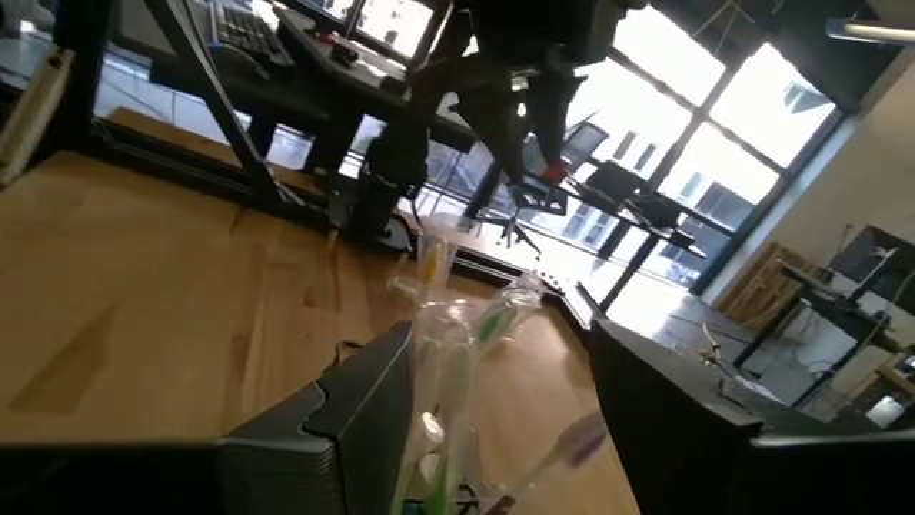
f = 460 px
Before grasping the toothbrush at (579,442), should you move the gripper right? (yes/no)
yes
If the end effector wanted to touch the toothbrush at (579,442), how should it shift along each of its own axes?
4.4 cm right, 10.7 cm down and 8.1 cm forward
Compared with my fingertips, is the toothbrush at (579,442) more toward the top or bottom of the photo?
bottom
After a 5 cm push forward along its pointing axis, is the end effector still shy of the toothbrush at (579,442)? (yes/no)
yes
